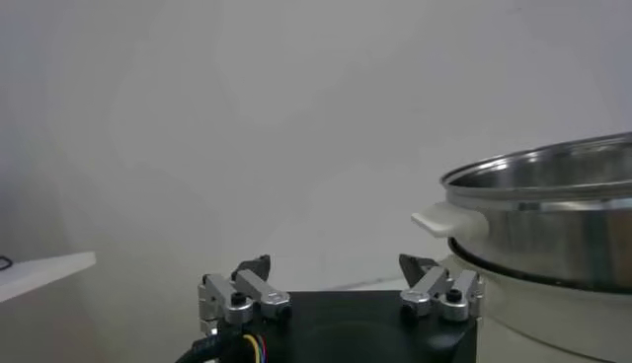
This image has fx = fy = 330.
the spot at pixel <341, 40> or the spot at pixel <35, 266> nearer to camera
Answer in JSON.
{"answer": "spot at pixel <35, 266>"}
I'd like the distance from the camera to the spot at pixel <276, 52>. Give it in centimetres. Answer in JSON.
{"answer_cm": 60.4}
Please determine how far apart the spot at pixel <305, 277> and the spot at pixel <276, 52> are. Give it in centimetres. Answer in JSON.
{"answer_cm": 44.5}
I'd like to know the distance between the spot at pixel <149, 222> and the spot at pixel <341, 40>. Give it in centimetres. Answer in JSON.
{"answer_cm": 51.5}
